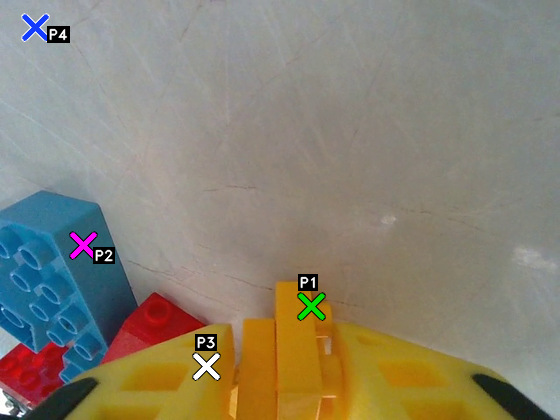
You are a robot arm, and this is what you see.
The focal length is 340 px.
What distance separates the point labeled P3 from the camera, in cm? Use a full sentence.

The point labeled P3 is at a depth of 6.7 centimetres.

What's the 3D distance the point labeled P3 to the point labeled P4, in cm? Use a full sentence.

distance from the point labeled P3 to the point labeled P4 is roughly 9.5 centimetres

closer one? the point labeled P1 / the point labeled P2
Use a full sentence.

Between the point labeled P1 and the point labeled P2, the one that comes first in depth is the point labeled P1.

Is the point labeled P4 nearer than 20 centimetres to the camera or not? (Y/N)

Y

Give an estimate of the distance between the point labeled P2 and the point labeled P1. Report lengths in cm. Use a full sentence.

The straight-line distance between the point labeled P2 and the point labeled P1 is 8.1 centimetres.

